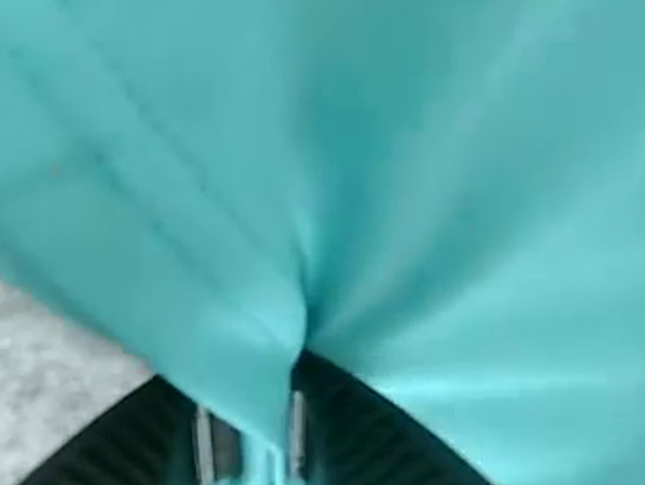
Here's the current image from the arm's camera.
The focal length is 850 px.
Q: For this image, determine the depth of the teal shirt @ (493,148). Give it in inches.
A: 3.9 inches
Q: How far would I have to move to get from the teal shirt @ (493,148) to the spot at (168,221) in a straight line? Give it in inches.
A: 1.5 inches
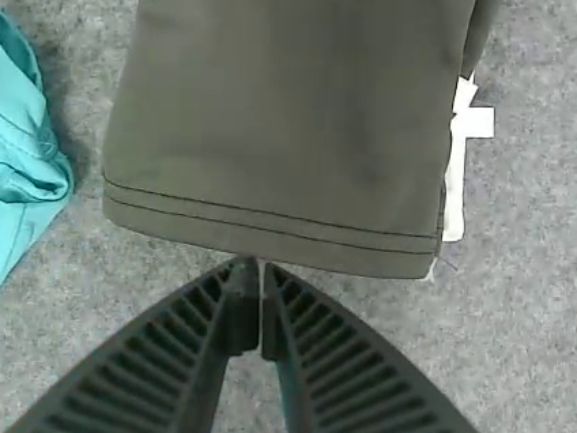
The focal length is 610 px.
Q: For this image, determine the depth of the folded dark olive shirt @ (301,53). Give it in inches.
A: 9.9 inches
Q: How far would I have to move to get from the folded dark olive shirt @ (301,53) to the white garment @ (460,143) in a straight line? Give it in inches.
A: 3.2 inches
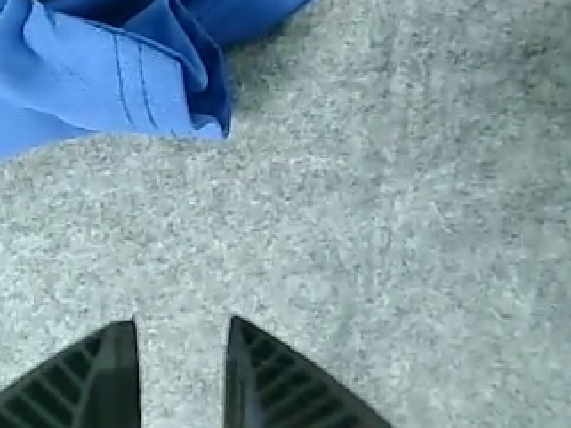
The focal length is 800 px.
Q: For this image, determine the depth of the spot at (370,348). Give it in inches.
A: 10.5 inches
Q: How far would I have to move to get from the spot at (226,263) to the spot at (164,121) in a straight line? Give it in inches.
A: 3.3 inches
